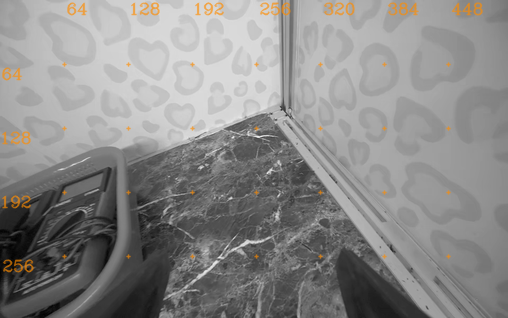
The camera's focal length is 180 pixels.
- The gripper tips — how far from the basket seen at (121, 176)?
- 285 mm
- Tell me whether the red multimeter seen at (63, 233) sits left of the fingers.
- yes
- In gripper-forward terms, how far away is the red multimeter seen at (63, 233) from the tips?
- 95 mm
